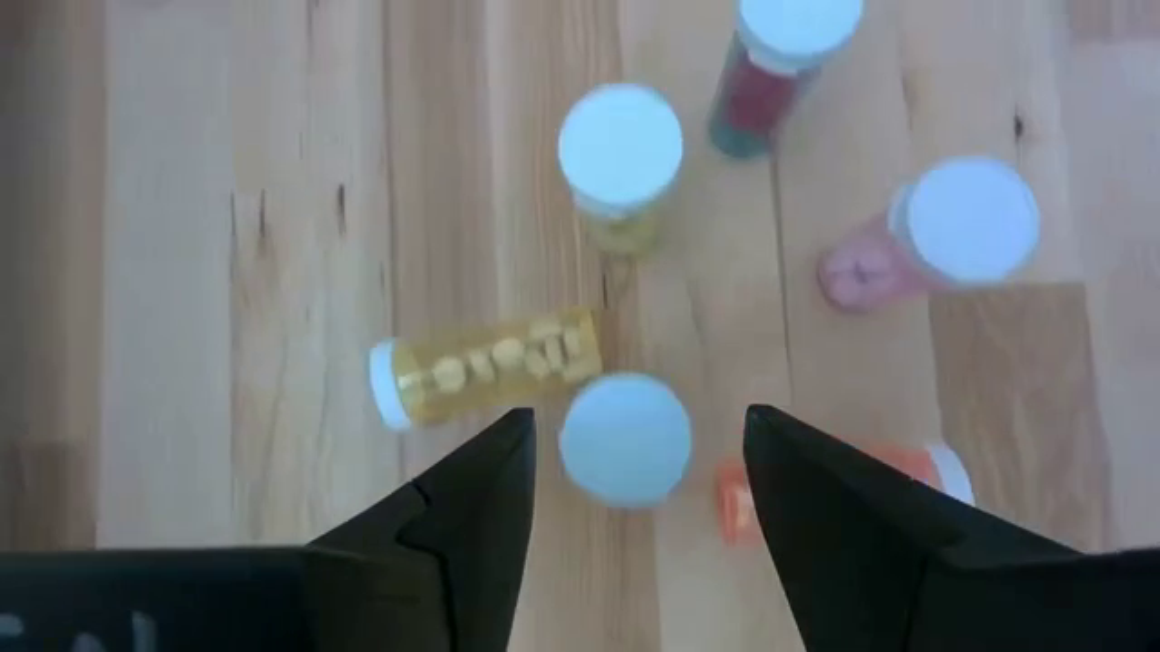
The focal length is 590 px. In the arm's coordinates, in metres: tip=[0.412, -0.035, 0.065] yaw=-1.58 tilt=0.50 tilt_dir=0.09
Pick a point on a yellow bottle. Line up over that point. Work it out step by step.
Yellow bottle: pixel (454, 373)
Where the gripper would land: (637, 432)
Offset right in the image ≈ -0.055 m
Offset up in the image ≈ 0.016 m
Image right, in the arm's axes = (cos(yaw), sin(yaw)) = (cos(-1.58), sin(-1.58)) = (-0.009, -1.000)
Image up, in the arm's axes = (-sin(yaw), cos(yaw)) = (1.000, -0.009)
Move = offset right * image right + offset up * image up = -0.055 * (-0.009, -1.000) + 0.016 * (1.000, -0.009) = (0.016, 0.055) m
Target = tip + move = (0.412, -0.035) + (0.016, 0.055) = (0.428, 0.020) m
Distance to move = sqrt(0.016^2 + 0.055^2) = 0.057 m
Lined up already (within 0.02 m)? 0.057 >= 0.02, so no
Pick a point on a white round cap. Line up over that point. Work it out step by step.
White round cap: pixel (972, 210)
Where the gripper would land: (637, 432)
Offset right in the image ≈ 0.068 m
Offset up in the image ≈ 0.044 m
Image right, in the arm's axes = (cos(yaw), sin(yaw)) = (cos(-1.58), sin(-1.58)) = (-0.009, -1.000)
Image up, in the arm's axes = (-sin(yaw), cos(yaw)) = (1.000, -0.009)
Move = offset right * image right + offset up * image up = 0.068 * (-0.009, -1.000) + 0.044 * (1.000, -0.009) = (0.043, -0.068) m
Target = tip + move = (0.412, -0.035) + (0.043, -0.068) = (0.455, -0.103) m
Distance to move = sqrt(0.043^2 + (-0.068)^2) = 0.080 m
Lined up already (within 0.02 m)? 0.080 >= 0.02, so no
